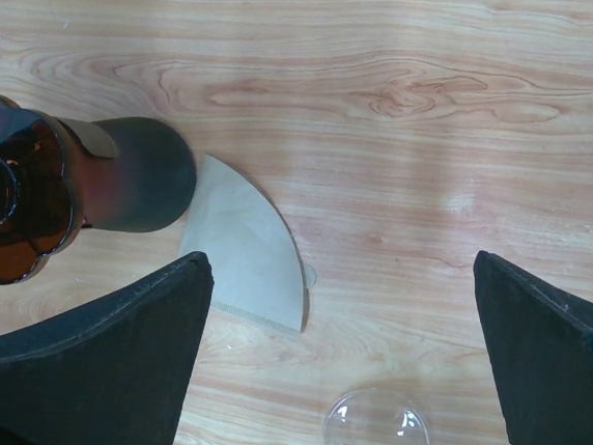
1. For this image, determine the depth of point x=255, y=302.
The depth is 35.1 cm.
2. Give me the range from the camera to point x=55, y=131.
The depth is 23.4 cm.
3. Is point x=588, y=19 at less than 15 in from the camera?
Yes.
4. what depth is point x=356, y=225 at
33.0 cm or so.
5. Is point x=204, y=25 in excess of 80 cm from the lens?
No.
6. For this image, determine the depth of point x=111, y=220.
That's 29.2 cm.
